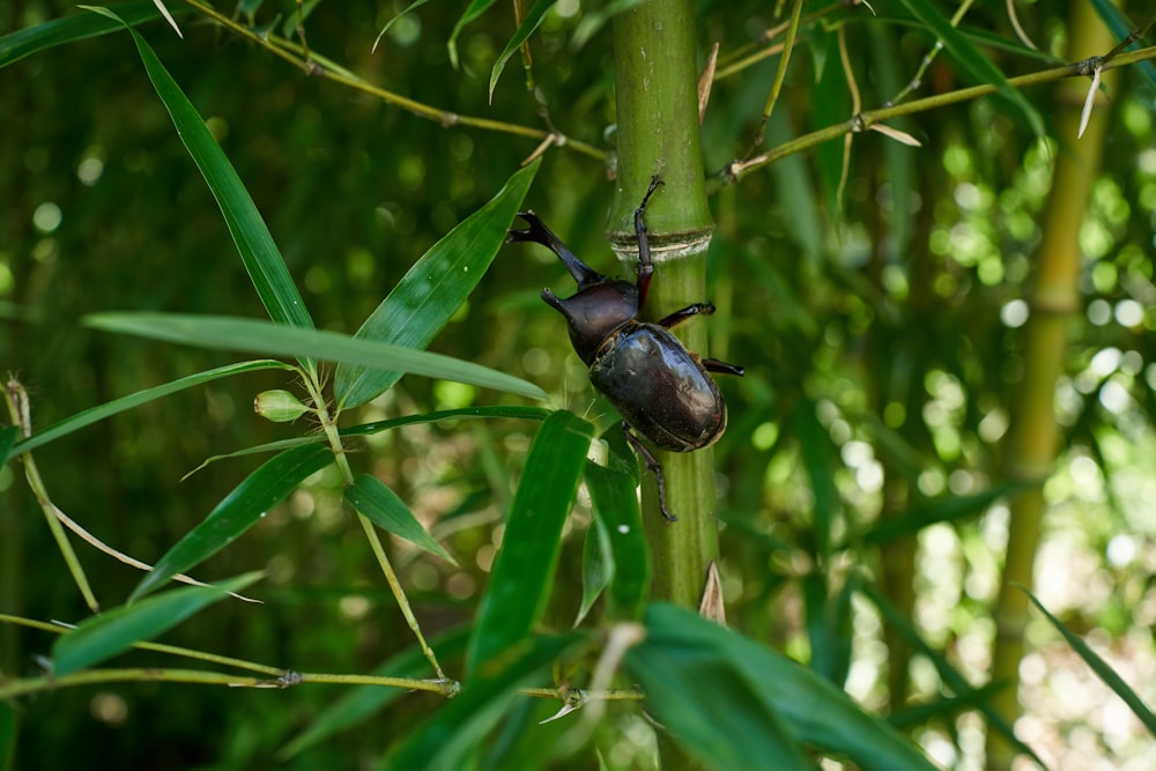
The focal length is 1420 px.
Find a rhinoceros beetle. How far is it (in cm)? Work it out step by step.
Location: (638, 353)
Edges: (532, 212), (694, 447)
Apparent size = sqrt((694 - 532)**2 + (447 - 212)**2) = 285 px
Real size ~ 6.6 cm
Depth = focal length * real size / apparent size = 1420 * 6.6 / 285 = 32.9 cm
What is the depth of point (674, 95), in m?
0.302
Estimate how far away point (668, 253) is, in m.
0.312
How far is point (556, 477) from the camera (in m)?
0.261
